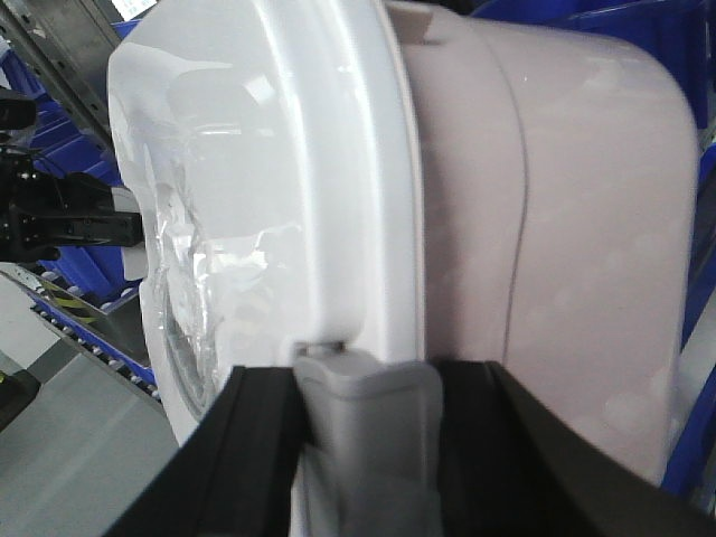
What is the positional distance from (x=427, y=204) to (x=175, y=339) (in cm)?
19.7

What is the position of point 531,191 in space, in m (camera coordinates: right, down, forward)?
(0.037, -0.012, 0.120)

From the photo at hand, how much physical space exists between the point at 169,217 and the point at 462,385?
16.1 cm

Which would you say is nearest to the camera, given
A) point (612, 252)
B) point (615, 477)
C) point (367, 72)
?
point (615, 477)

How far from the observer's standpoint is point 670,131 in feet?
0.46

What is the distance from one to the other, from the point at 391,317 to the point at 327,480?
0.103 feet

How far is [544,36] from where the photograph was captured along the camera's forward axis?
141mm

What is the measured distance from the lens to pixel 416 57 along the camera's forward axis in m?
0.11

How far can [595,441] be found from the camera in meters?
0.15

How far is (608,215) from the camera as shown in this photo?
133 mm

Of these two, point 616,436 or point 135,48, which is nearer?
point 616,436

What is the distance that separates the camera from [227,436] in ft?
0.28

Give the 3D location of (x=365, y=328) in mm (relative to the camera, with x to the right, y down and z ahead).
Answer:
(1, 15, 106)

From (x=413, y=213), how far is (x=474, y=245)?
0.064ft

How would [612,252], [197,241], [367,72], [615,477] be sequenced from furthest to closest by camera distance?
[197,241]
[612,252]
[367,72]
[615,477]

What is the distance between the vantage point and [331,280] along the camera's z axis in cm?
10.6

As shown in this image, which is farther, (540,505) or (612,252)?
(612,252)

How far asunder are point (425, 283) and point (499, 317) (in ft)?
0.07

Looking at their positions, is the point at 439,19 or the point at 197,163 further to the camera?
the point at 197,163

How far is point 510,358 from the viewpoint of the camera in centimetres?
12.7

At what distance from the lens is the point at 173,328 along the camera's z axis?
0.27 m

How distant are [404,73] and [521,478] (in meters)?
0.07

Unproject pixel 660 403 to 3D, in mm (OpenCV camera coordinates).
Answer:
(82, 42, 152)
